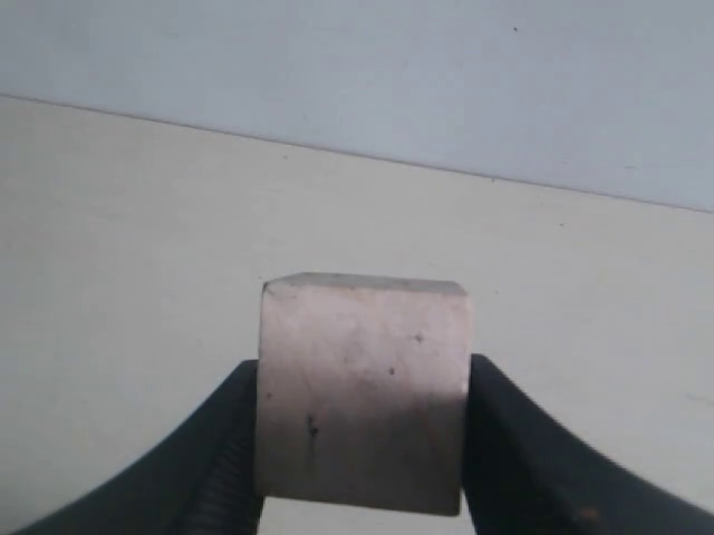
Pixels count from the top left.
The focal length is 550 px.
How far into the scene is the point at x=161, y=241, counting from the camera? Tell me briefly.
Estimated at 49.8 cm.
Work out how much farther the point at x=105, y=128 lies from the camera than the point at x=179, y=461 does. Tell me briefly.
47.8 cm more distance.
I'd like the distance from the camera to the point at x=247, y=519. Answer in a sentence.
Its depth is about 10.0 cm.
Nearer to camera: the point at x=693, y=35, or the point at x=26, y=80? Answer in a sentence.
The point at x=693, y=35 is closer.
What depth would a depth sensor at the camera report for the point at x=420, y=161? Tell me briefly.
Roughly 47.3 cm.
How far is the point at x=247, y=519 to the point at x=420, y=161? Answer in a sentence.
My estimate is 40.0 cm.
How far does the point at x=179, y=461 sit from the point at x=161, y=241? Tell me briefly.
About 44.7 cm.
